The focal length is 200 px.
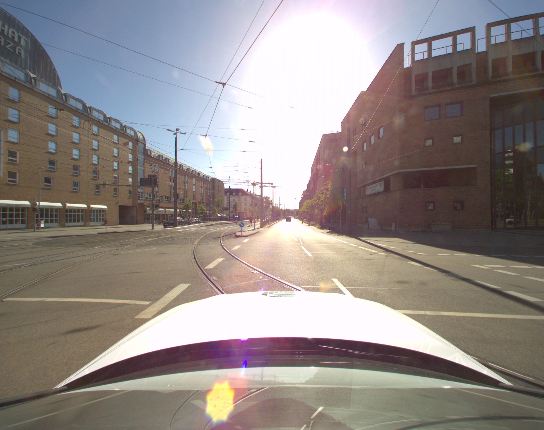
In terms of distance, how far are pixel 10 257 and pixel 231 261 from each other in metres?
9.71

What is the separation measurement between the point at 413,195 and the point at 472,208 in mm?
5218

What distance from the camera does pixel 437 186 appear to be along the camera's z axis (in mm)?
25923

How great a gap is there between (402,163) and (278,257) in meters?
20.5

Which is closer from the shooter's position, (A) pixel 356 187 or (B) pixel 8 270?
(B) pixel 8 270

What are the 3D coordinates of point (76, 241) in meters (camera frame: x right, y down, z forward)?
(-14.76, 2.01, 15.05)

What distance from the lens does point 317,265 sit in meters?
6.66

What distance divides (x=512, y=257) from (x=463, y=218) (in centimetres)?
1520

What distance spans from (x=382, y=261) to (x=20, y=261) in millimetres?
13703

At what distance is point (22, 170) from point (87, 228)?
1223 centimetres

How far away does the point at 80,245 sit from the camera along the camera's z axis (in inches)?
495

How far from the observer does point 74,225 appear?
34907 mm

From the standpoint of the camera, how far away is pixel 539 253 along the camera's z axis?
357 inches

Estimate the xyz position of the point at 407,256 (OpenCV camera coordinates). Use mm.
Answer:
(5441, 1742, 8439)

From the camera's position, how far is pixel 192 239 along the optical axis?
15.5m

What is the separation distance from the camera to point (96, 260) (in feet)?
25.8

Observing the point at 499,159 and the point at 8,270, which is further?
the point at 499,159

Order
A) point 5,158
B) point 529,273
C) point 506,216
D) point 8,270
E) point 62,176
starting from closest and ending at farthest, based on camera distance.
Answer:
point 529,273 < point 8,270 < point 506,216 < point 5,158 < point 62,176

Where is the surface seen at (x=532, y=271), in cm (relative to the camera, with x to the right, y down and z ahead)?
(743, 165, 588)

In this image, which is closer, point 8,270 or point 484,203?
point 8,270

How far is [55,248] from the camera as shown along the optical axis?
37.5 feet

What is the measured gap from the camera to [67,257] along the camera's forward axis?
28.5 feet

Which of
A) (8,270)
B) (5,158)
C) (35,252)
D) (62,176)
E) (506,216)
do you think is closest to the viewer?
(8,270)
